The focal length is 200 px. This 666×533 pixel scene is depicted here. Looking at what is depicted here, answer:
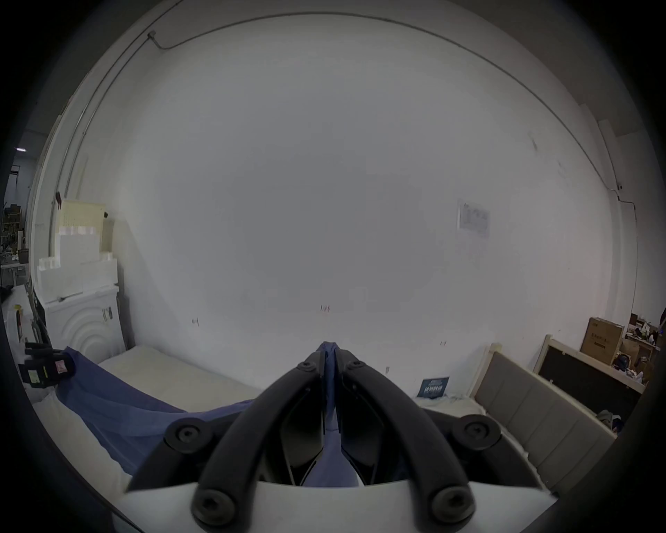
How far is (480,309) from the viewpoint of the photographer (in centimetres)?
84.4

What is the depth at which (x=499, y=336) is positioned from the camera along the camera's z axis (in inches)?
33.85

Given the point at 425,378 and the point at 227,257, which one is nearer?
the point at 227,257

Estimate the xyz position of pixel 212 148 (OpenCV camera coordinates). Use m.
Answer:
(-0.607, -0.596, 0.757)

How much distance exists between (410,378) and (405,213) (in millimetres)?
811

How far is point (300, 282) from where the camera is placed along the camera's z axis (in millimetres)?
816

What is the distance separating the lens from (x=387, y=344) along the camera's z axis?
845mm

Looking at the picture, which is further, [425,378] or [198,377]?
[425,378]

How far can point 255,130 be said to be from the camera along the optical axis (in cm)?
75.4

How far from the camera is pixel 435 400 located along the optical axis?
798 millimetres

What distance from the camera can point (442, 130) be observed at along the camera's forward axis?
763 mm

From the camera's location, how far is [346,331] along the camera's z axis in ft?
2.74

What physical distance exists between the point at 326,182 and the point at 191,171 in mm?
706

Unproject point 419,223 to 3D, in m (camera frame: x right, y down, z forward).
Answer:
(0.383, -0.190, 0.806)

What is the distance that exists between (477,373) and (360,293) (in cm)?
88.9

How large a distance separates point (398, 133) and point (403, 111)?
0.16 metres

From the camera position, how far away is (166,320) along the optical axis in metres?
0.82

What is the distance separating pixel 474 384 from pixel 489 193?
3.552ft

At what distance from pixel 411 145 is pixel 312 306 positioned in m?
0.87

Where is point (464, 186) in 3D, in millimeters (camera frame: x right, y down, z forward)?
(659, -400, 793)
